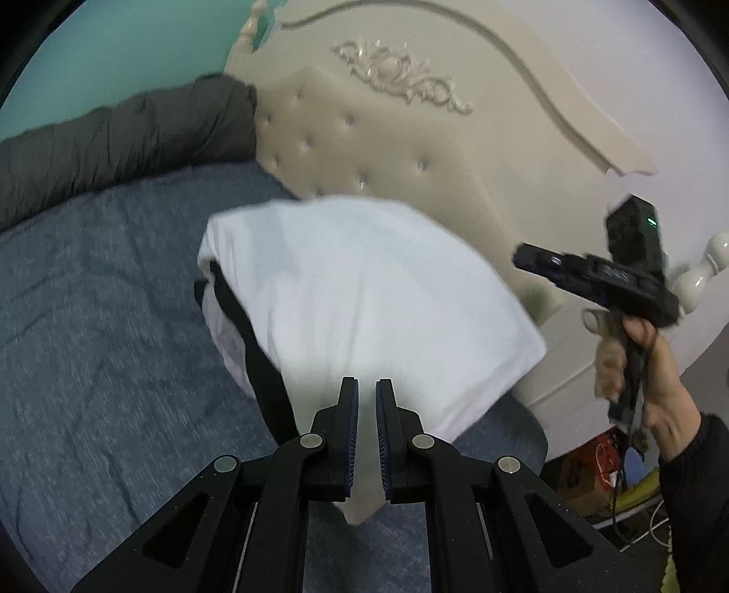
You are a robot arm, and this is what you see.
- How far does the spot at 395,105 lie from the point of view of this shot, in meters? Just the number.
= 0.438
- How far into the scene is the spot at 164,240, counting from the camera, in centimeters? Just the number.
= 44.7
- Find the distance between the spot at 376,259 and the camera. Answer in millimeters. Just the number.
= 192
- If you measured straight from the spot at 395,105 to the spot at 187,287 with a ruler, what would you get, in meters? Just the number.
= 0.509
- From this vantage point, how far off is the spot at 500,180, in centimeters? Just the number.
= 39.6
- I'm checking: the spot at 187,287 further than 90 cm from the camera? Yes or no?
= No
